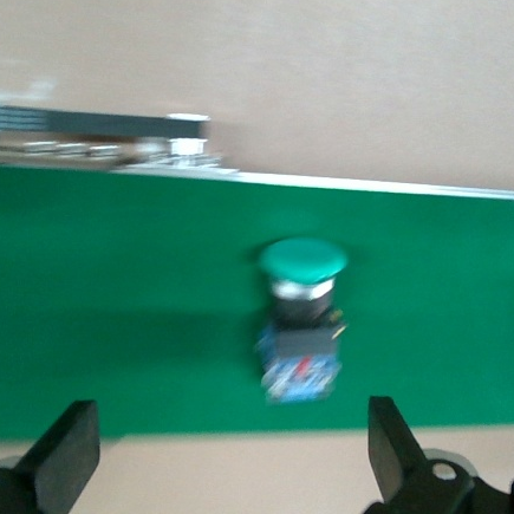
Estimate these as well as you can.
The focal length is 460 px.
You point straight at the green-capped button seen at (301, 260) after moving 2.8 cm right and 4.4 cm up.
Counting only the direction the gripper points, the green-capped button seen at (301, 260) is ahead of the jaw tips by 6.5 cm.
